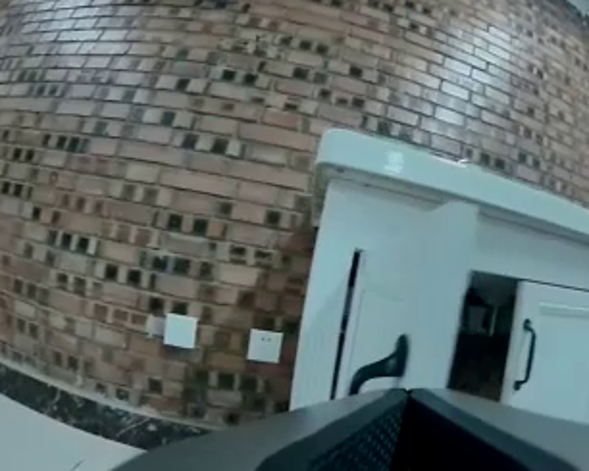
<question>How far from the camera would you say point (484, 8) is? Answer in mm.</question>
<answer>899 millimeters</answer>
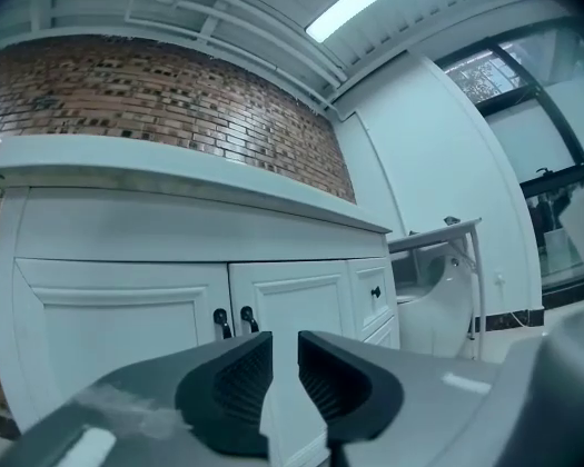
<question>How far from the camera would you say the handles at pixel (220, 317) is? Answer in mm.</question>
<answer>185 millimeters</answer>
